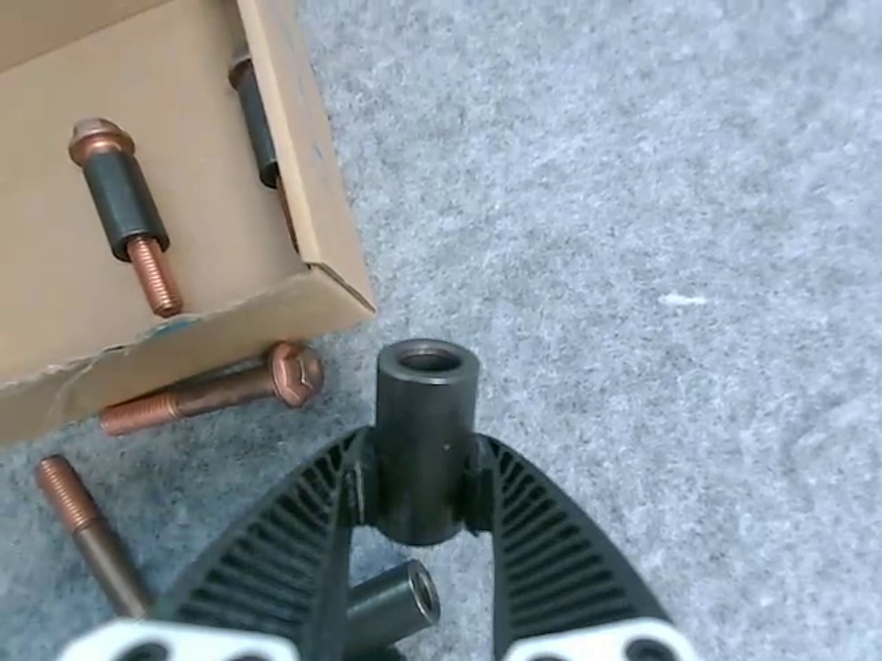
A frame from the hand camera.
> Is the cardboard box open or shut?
Open
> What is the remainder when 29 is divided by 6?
The remainder is 5.
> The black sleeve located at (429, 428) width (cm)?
1.8
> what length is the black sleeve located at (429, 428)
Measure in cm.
4.0
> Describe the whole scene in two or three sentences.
A gripper with two ribbed black fingers holds a dark cylindrical sleeve above a mottled grey, felt-like surface. At the upper left is a cardboard box containing copper-coloured bolts fitted with dark sleeves. More bolts and another dark sleeve lie on the surface outside the box.
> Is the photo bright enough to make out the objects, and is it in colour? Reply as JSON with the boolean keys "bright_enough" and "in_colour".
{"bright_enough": true, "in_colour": true}
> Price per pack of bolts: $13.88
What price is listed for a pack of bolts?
$13.88 per pack
